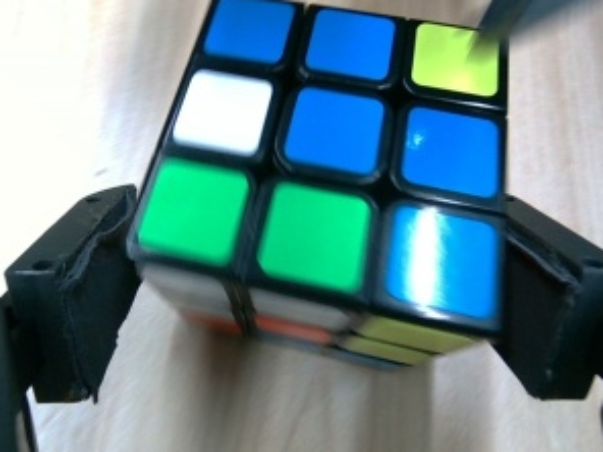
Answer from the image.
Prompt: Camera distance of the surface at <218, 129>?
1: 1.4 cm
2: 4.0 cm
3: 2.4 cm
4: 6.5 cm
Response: 4

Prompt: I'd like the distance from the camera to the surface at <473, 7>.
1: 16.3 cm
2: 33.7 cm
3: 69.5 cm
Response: 1

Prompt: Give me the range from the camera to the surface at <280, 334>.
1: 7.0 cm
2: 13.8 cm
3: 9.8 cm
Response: 3

